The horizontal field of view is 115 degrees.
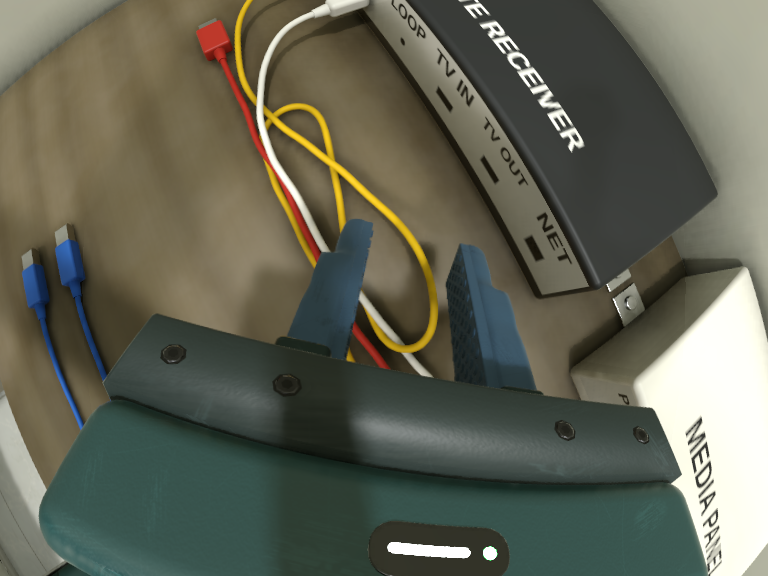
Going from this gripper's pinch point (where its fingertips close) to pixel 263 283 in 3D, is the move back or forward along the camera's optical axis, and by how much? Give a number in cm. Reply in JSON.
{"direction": "forward", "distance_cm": 5.5}

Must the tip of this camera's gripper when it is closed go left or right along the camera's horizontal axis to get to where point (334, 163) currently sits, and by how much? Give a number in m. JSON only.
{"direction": "left", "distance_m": 0.038}

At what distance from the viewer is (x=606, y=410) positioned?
68mm

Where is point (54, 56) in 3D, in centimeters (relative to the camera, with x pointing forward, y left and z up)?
(20.8, 29.6, 20.8)

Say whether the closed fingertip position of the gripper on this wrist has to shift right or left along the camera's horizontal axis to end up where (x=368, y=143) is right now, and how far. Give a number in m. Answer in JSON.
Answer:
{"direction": "left", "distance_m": 0.020}

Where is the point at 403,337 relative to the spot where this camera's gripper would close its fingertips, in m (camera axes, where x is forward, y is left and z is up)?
(0.059, 0.000, -0.041)

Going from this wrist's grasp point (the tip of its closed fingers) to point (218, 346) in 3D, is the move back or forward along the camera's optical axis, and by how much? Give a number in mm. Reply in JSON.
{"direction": "back", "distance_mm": 90}

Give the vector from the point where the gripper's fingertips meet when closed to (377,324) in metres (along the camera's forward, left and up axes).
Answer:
(0.052, 0.014, -0.033)

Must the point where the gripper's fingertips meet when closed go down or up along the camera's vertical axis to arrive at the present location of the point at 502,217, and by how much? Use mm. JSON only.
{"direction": "up", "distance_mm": 26}

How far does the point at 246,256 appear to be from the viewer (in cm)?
20.7

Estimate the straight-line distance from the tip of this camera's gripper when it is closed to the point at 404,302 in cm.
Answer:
6.4

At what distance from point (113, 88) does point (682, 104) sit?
0.40 metres

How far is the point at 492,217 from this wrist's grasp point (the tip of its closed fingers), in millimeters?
93

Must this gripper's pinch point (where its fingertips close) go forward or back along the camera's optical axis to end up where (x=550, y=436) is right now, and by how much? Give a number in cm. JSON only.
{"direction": "back", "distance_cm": 9.1}

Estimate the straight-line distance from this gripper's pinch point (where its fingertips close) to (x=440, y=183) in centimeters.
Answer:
8.8

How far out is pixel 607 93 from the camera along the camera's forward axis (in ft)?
0.55

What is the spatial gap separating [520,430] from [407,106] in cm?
21.6

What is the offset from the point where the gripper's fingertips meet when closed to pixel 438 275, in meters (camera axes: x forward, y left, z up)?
(0.064, -0.020, -0.007)

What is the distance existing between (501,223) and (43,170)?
0.33 m

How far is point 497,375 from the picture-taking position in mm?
90
